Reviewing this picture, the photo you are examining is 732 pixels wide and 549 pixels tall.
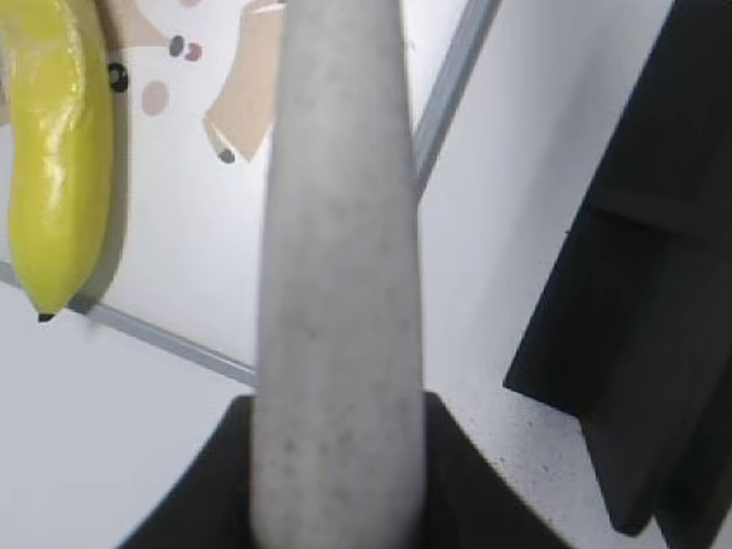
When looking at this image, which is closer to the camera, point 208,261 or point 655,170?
point 655,170

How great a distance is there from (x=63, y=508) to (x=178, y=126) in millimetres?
173

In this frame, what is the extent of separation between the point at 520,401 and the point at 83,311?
181 mm

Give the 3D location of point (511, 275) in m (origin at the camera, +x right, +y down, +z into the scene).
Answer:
(0.055, 0.000, 0.320)

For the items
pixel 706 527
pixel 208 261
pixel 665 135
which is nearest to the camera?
pixel 706 527

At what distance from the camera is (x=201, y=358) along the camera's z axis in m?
0.344

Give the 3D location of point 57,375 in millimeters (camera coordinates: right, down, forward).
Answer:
(-131, 43, 358)

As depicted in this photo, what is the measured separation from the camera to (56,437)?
36.2 centimetres

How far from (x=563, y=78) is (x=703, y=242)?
0.286ft

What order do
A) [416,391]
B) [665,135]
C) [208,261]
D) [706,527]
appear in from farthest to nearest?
[208,261] → [665,135] → [706,527] → [416,391]

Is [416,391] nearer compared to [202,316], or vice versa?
[416,391]

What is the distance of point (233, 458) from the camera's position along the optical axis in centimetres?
9.7

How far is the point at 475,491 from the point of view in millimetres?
90

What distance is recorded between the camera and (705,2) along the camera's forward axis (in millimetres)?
293

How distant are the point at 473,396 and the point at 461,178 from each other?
0.084 meters

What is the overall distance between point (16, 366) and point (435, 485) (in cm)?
31.2

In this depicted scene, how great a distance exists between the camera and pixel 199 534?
0.082m

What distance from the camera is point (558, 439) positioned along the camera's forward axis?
12.77 inches

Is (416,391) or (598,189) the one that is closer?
(416,391)

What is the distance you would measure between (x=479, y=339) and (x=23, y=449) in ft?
0.665

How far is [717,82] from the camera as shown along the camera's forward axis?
0.294 m

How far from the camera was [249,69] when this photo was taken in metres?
0.323

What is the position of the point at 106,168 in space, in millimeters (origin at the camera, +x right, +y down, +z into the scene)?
(-99, -40, 322)
